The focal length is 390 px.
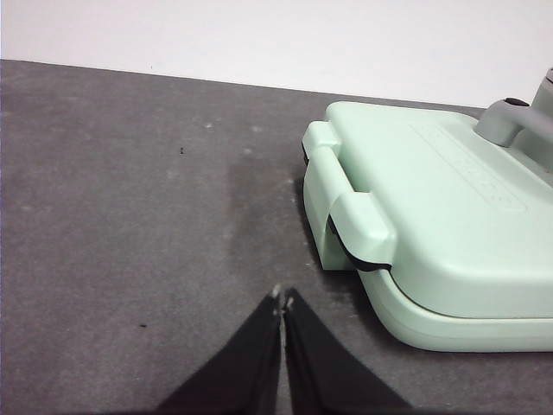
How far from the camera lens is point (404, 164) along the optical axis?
0.29 metres

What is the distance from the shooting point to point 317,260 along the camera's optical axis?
0.32 meters

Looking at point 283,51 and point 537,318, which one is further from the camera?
point 283,51

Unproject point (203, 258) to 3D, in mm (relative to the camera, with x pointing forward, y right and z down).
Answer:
(303, -61, 39)

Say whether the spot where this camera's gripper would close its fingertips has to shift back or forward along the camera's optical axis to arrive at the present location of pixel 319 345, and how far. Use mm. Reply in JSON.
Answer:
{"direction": "back", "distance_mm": 38}

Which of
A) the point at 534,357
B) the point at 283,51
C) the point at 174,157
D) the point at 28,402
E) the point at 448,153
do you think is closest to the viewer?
the point at 28,402

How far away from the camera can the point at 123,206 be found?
343 millimetres

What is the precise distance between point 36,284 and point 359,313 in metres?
0.22

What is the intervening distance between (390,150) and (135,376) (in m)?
0.23

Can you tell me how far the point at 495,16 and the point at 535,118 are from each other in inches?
19.34

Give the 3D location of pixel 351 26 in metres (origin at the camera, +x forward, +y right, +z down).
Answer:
(0.665, 0.115, -0.306)

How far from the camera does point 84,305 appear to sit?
25.1 centimetres

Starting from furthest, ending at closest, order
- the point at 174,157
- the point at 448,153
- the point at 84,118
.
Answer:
the point at 84,118 → the point at 174,157 → the point at 448,153

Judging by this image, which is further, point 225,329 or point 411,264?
point 225,329

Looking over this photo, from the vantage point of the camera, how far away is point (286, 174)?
0.43m

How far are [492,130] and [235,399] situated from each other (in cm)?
35.5

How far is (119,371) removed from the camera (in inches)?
8.60

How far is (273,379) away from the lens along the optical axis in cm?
9.9

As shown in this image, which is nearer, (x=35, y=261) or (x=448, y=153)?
(x=35, y=261)

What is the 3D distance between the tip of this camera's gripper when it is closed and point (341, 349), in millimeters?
41

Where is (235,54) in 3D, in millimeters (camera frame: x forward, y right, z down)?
(661, -80, -257)

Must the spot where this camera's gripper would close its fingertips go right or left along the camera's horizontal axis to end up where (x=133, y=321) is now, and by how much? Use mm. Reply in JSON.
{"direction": "left", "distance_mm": 94}

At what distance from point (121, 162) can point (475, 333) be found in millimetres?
350

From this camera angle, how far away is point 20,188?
0.34 metres

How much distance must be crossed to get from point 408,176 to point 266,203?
0.485ft

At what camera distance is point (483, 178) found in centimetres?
28.7

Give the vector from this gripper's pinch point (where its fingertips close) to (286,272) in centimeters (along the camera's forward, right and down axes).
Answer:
(17.9, 0.2, 2.0)
